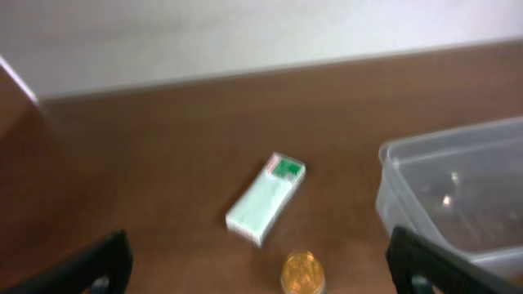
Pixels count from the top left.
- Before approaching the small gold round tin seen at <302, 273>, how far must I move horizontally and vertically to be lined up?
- right 0.038 metres and down 0.142 metres
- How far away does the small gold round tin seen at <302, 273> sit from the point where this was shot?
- 0.247 metres
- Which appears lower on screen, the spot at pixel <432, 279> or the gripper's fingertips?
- the spot at pixel <432, 279>
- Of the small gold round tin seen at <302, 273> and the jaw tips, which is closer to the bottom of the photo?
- the small gold round tin seen at <302, 273>
